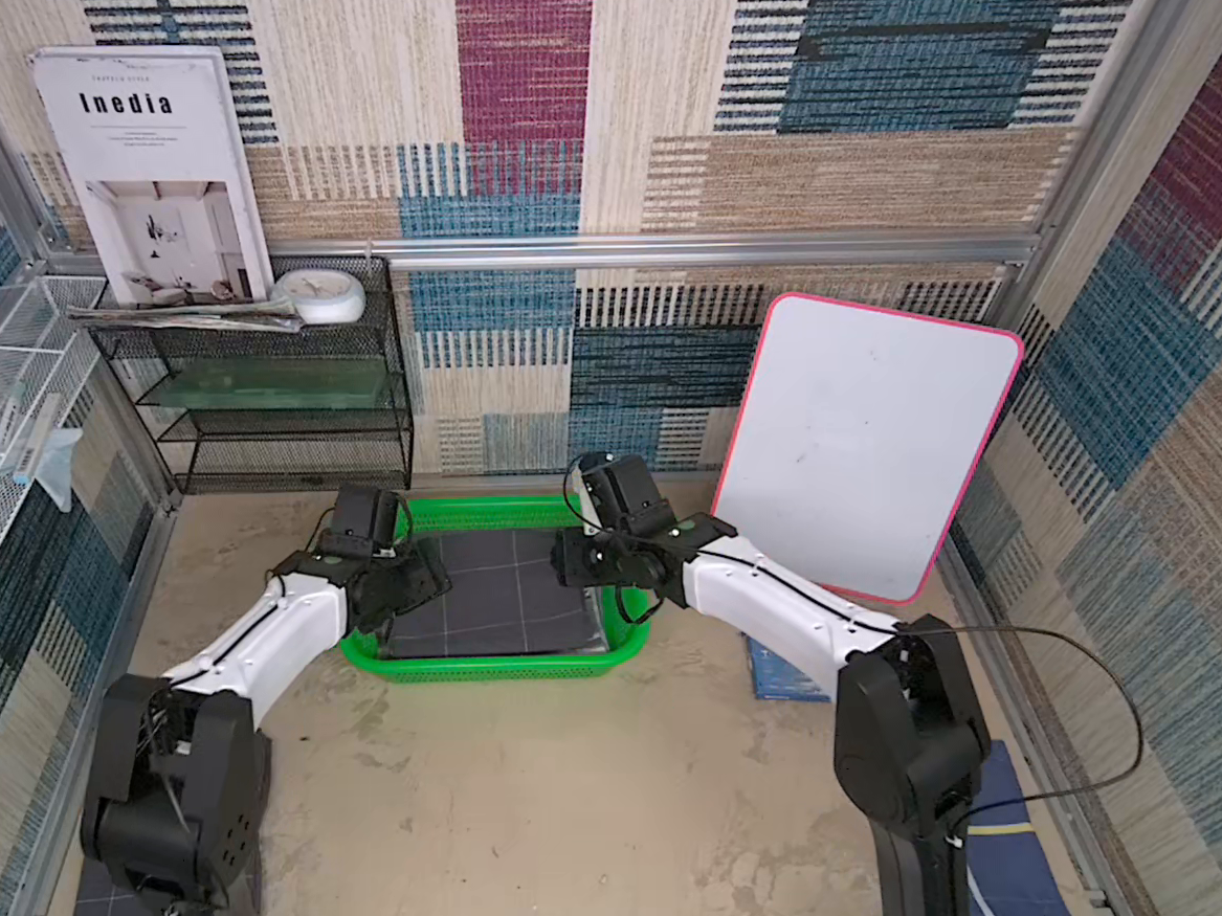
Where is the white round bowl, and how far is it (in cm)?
(319, 296), 90.8 cm
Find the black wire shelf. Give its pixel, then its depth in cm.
(320, 407), 94.8 cm
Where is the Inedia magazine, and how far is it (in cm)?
(179, 224), 84.6 cm
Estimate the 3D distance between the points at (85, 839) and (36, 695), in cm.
51.9
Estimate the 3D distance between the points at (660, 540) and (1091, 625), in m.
0.582
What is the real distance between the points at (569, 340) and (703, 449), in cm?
29.4
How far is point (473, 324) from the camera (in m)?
1.061
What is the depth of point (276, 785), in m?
0.917
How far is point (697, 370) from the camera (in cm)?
112.8
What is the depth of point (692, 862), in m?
0.865
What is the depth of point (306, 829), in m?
0.897
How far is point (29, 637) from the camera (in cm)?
92.5
